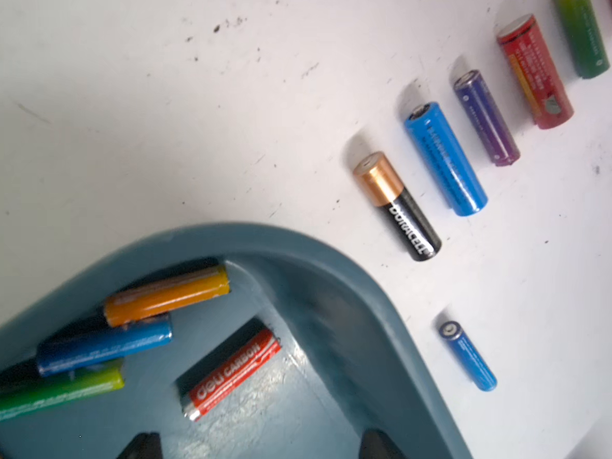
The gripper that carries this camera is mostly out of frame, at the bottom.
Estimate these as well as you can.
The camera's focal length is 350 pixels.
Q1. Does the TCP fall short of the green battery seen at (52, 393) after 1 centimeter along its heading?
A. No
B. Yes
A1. B

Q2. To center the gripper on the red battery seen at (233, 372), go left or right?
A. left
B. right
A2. A

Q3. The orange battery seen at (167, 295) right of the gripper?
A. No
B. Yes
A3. A

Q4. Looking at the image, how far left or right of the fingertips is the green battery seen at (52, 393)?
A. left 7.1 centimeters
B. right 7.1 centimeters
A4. A

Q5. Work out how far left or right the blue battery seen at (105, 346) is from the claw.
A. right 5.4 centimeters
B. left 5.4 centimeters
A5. B

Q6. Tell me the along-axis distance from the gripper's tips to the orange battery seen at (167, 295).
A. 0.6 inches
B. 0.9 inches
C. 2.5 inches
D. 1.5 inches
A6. D

